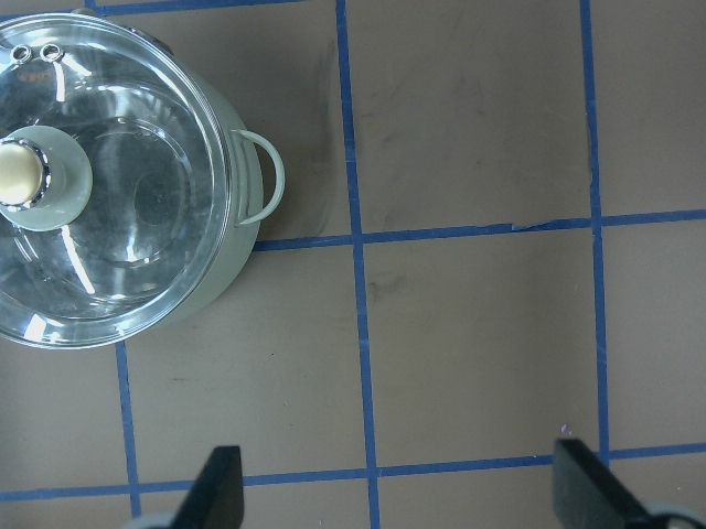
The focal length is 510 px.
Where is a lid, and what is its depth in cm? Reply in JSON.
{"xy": [116, 190], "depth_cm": 45.1}
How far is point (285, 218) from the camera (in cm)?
50.0
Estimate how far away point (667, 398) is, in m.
0.512
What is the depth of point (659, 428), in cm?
51.4
